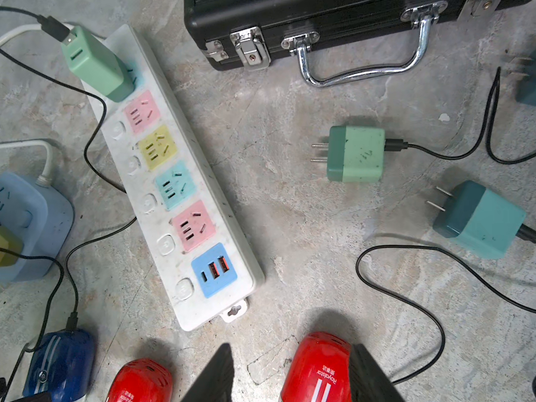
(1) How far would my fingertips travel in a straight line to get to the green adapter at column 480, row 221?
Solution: 17.5 cm
